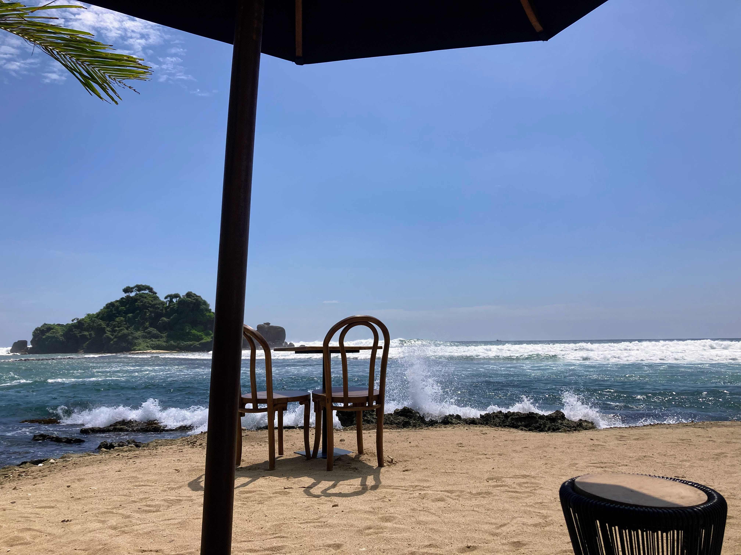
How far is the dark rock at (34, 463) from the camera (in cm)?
509.8
